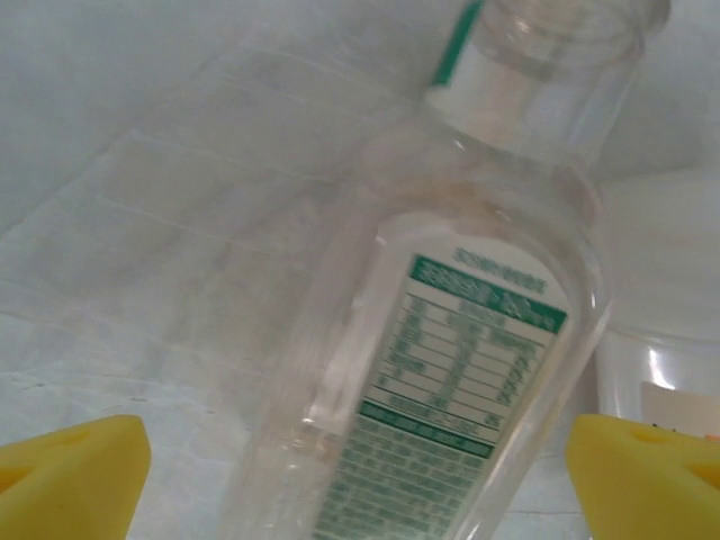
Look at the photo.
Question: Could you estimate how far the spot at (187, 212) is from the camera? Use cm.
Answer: 13.2

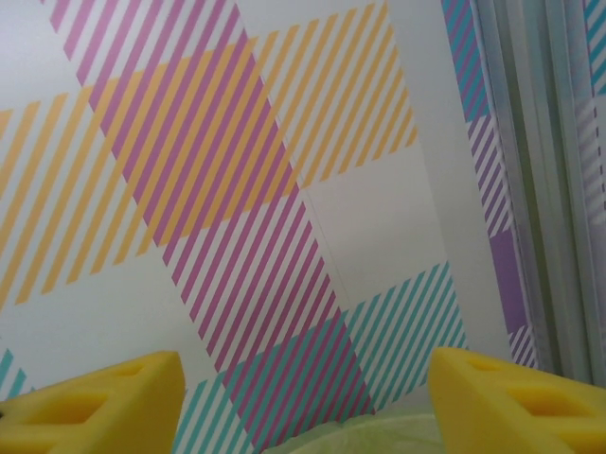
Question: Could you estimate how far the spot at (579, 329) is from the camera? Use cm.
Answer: 27.8

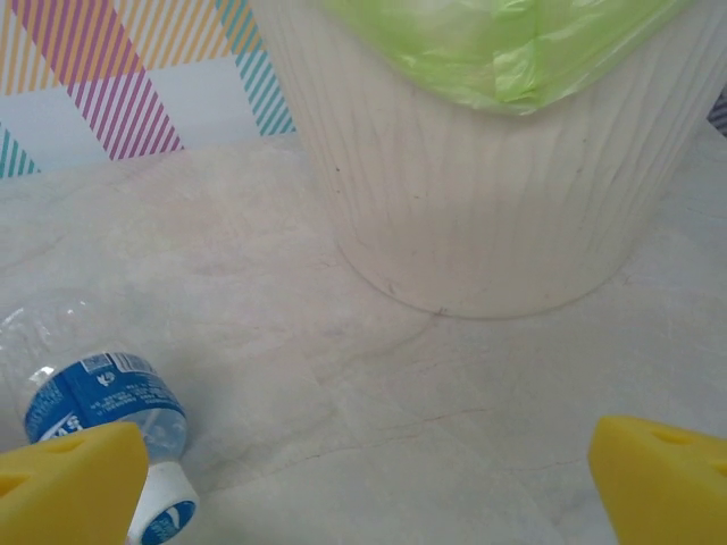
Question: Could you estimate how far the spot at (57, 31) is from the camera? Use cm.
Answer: 39.9

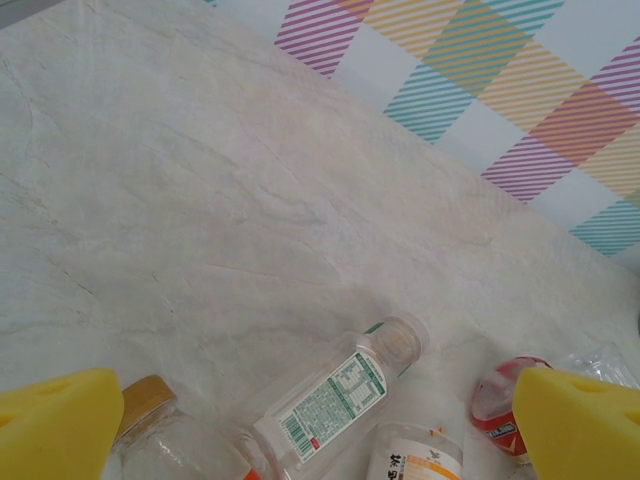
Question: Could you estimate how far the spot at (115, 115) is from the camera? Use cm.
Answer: 33.7

